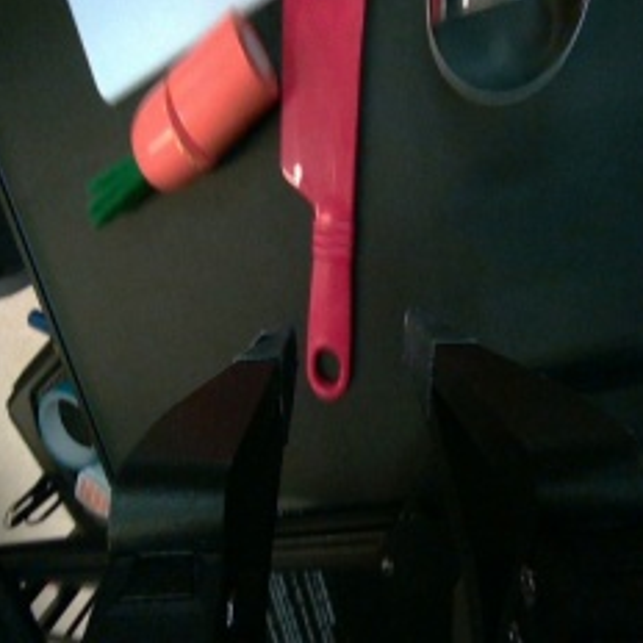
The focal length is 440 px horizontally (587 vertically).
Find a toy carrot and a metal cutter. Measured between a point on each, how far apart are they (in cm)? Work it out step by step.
Toy carrot: pixel (195, 106), depth: about 19.9 cm
Metal cutter: pixel (514, 4), depth: about 17.1 cm
Gap across the image: about 13.7 cm
Depth gap = 19.9 - 17.1 = 2.8 cm
Total distance = sqrt(gap across the image^2 + depth gap^2) = sqrt(13.7^2 + 2.8^2) = 14.0 cm
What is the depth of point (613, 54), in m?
0.17
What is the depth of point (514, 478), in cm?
7.7
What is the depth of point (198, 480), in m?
0.07
